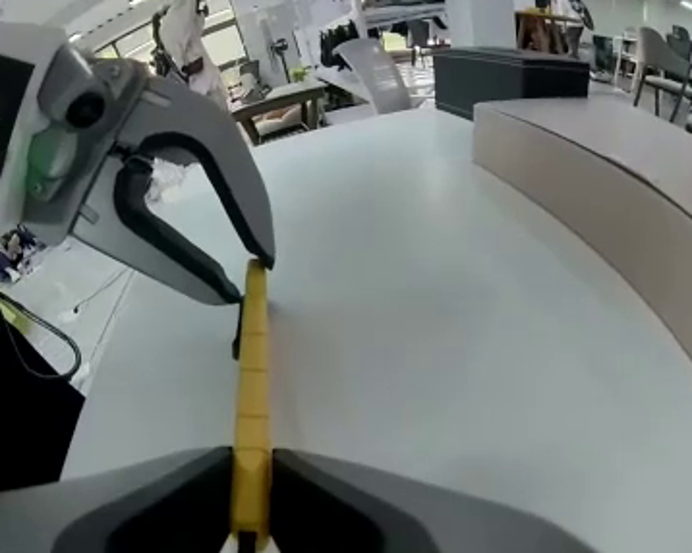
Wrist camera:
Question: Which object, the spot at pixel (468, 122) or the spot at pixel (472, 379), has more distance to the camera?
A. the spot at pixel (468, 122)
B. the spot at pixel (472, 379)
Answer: A

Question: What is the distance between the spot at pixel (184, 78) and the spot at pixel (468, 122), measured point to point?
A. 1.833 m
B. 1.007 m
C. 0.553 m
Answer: A

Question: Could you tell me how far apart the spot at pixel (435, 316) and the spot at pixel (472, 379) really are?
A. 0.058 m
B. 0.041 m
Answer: B

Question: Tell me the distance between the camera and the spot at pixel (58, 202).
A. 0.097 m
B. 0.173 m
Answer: A

